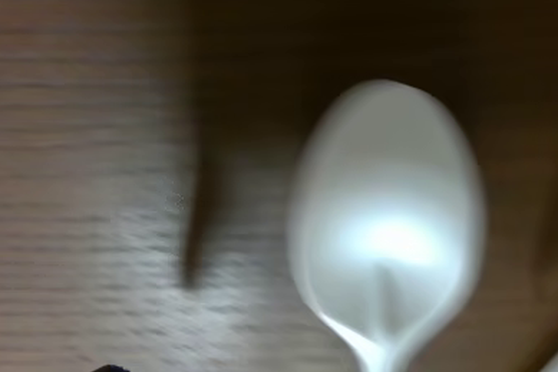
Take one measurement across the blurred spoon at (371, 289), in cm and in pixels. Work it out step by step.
Real size ≈ 4.2 cm
Endpoints: (299, 289), (472, 289)
Size in pixels = 472 - 299 = 173 px
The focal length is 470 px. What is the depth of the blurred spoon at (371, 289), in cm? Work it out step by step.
Distance from the camera = focal length × real size / size in pixels = 470 × 4.2 / 173 = 11.4 cm
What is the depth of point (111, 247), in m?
0.110
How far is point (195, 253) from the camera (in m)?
0.110
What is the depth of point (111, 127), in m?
0.097
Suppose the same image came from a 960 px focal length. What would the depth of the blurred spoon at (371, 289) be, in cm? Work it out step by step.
Distance from the camera = focal length × real size / size in pixels = 960 × 4.2 / 173 = 23.3 cm
